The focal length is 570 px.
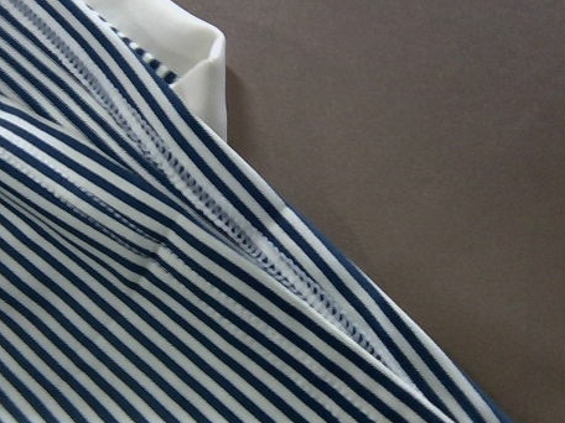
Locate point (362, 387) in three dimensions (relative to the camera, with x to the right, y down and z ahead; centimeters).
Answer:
(2.3, 5.0, 16.5)

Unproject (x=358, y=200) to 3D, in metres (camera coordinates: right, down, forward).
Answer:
(0.024, -0.003, 0.184)

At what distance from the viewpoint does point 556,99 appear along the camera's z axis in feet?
0.599

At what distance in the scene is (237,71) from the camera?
7.81 inches

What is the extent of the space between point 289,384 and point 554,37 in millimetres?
136

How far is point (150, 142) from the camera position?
0.178m

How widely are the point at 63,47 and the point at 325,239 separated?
110mm

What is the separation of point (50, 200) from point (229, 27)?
3.39 inches

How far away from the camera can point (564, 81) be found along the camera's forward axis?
183 mm

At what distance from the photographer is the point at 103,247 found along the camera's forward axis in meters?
0.181

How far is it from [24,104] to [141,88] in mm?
47

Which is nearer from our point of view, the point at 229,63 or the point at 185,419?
the point at 185,419

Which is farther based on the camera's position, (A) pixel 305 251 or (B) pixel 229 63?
(B) pixel 229 63

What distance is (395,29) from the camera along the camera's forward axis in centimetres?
19.4

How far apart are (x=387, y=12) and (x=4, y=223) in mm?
148

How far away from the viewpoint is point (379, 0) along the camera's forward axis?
0.197 metres

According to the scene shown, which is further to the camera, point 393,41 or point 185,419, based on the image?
point 393,41

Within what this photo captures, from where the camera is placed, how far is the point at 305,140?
19.0 cm

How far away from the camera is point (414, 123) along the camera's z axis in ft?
0.612

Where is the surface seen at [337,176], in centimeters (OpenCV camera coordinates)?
(1.8, -1.1, 18.6)

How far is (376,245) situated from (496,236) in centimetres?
3.5
